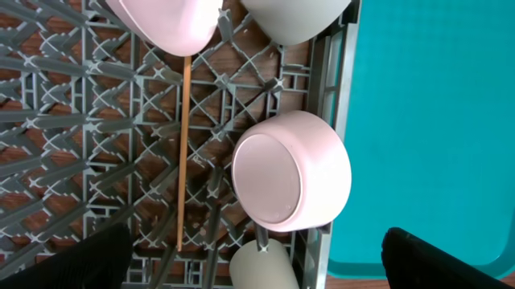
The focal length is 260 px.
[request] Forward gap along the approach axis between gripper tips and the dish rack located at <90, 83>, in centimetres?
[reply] Estimated 21.7 cm.
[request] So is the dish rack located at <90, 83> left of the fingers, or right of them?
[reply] The answer is left.
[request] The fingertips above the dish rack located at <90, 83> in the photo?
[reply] No.
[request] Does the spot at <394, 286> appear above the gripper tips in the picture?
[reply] No.
